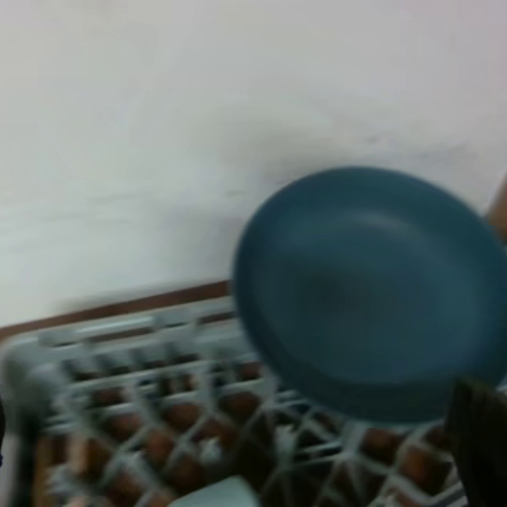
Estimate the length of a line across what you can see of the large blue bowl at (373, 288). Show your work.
Real size ≈ 19.1 cm
Edges: (263, 358), (492, 229)
Apparent size = √((492 − 263)² + (358 − 229)²) = 263 px
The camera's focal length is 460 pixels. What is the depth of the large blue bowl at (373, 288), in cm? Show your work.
Depth = focal length × real size / apparent size = 460 × 19.1 / 263 = 33.4 cm
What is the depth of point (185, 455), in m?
0.389
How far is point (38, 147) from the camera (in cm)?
34.0
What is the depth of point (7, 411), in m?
0.356
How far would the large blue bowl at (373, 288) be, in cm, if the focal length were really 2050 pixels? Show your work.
Depth = focal length × real size / apparent size = 2050 × 19.1 / 263 = 148.9 cm
